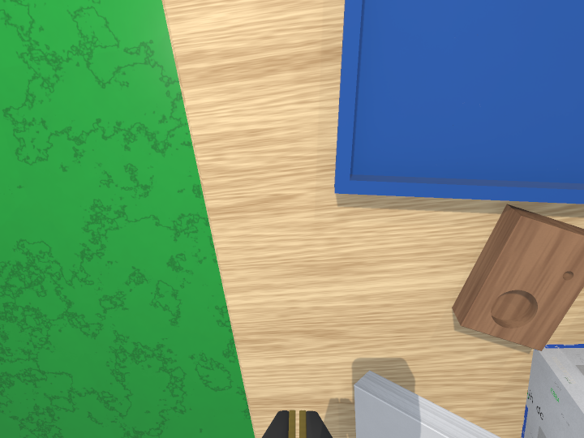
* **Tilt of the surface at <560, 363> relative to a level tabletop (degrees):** 90
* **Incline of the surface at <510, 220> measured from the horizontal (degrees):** 90
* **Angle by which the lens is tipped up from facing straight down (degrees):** 21
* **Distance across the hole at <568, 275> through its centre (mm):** 5
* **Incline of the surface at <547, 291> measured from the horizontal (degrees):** 0
